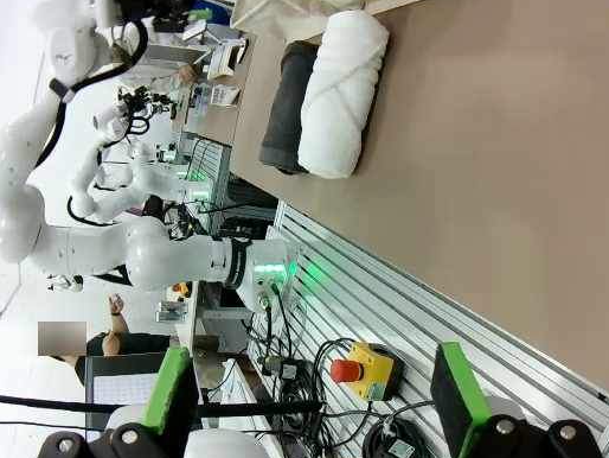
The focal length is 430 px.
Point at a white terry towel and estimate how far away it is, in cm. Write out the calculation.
Location: (335, 108)
Edges: (308, 85), (371, 101)
Span in the image = √((371 − 308)² + (101 − 85)²) = 65 px
True span ≈ 8.3 cm
Depth = focal length × true span ÷ span in the image = 430 × 8.3 ÷ 65 = 54.9 cm
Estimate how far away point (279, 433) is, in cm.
96.7
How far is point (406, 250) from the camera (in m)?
0.456
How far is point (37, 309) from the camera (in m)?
4.672
